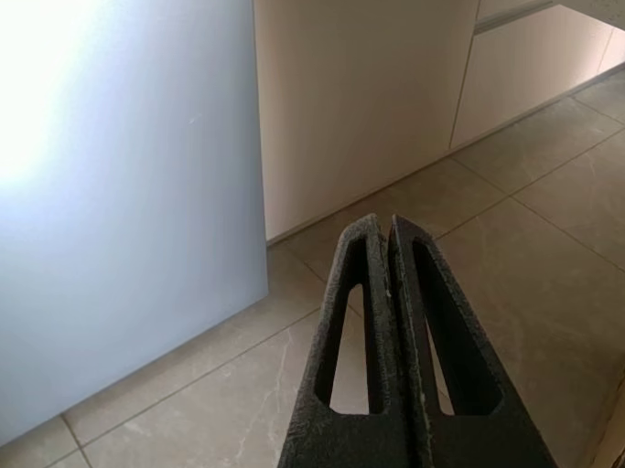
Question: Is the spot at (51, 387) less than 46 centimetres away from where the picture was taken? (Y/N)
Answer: N.

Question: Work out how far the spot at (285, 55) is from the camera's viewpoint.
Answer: 105.5 centimetres.

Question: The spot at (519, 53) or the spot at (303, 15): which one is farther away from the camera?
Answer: The spot at (519, 53).

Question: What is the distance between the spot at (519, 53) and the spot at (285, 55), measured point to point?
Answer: 75.3 centimetres.

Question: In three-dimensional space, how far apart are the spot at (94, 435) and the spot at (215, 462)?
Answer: 23.2 centimetres.

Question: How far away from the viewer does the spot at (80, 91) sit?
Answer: 78.0 centimetres.

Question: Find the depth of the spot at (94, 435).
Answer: 108.6 centimetres.

